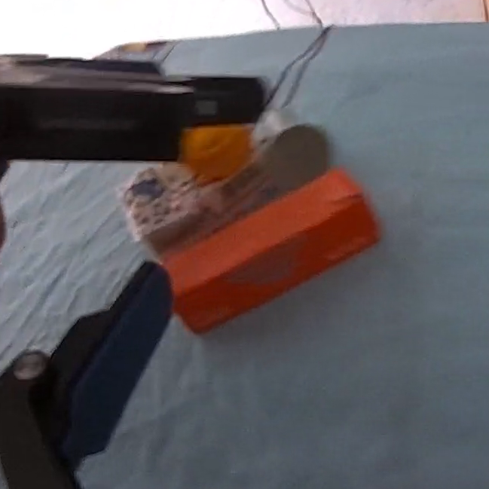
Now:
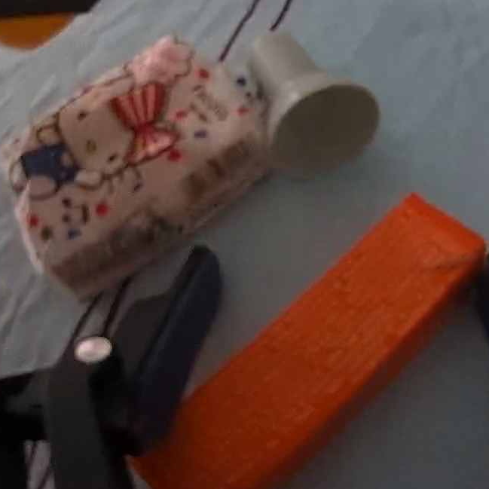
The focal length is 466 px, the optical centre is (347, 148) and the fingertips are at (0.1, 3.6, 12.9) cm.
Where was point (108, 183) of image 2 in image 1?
[182, 197]
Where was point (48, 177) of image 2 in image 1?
[147, 194]
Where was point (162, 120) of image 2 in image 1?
[210, 164]
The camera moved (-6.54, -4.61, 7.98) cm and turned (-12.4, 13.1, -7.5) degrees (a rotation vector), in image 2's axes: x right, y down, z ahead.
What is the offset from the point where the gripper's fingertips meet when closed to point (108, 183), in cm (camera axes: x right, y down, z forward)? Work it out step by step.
Match in image 1: (182, 197)
Lens distortion: significant, but it mostly cancels in the depth
Without the rotation = (182, 197) rotated by (12.4, -13.1, 7.5) degrees = (49, 63)
Shift in y = 63 - 183 = -120 px
Pixels from centre = 63 - 148 = -85 px
Depth = (focal length · move down - pixels from centre · move ahead) / shift = (466 · (-4.61) - (-85) · 7.98) / (-120) = (-2148.26 - (-678.3)) / (-120) = -1469.96 / (-120) = 12.2 cm
Right of the camera ≈ -6.9 cm
Down from the camera ≈ 1.0 cm
Offset = (right, down, depth) - fingertips = (-6.9, 1.0, 12.2) - (0.1, 3.6, 12.9) = (-7.0, -2.6, -0.7) cm
Between the fingers? no
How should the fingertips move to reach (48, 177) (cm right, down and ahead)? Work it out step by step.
Match in image 1: (147, 194)
Lens distortion: significant, but it mostly cancels in the depth
Without the rotation = (147, 194) rotated by (12.4, -13.1, 7.5) degrees = (4, 53)
Shift in y = 53 - 177 = -124 px
Pixels from centre = 53 - 148 = -95 px
Depth = (focal length · move down - pixels from centre · move ahead) / shift = (466 · (-4.61) - (-95) · 7.98) / (-124) = (-2148.26 - (-758.1)) / (-124) = -1390.16 / (-124) = 11.2 cm
Right of the camera ≈ -8.5 cm
Down from the camera ≈ 0.8 cm
Offset = (right, down, depth) - fingertips = (-8.5, 0.8, 11.2) - (0.1, 3.6, 12.9) = (-8.6, -2.8, -1.7) cm
Between the fingers? no
